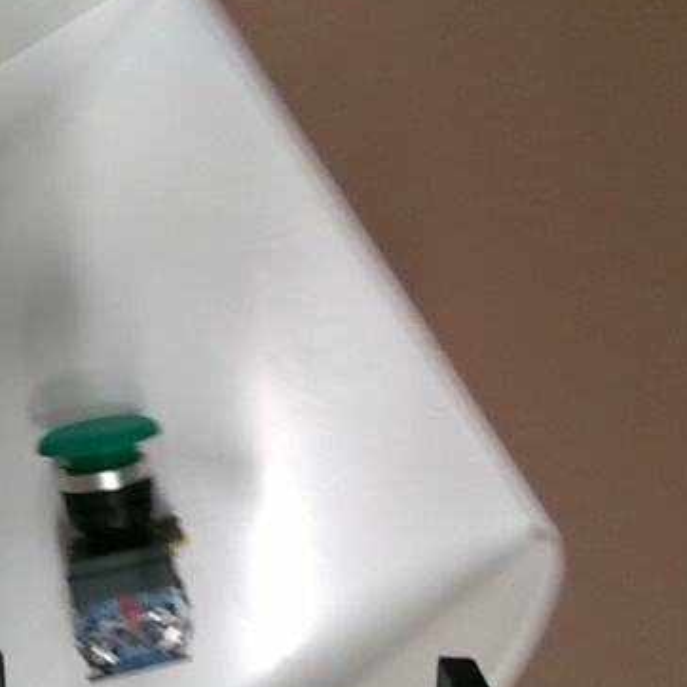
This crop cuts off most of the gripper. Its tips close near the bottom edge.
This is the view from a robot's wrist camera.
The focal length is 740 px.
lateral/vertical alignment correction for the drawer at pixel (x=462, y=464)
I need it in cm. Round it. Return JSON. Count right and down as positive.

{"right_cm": 8, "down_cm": -2}

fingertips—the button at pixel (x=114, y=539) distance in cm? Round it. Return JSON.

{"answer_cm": 9}

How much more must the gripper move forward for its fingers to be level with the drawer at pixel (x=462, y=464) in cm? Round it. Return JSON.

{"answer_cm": 12}

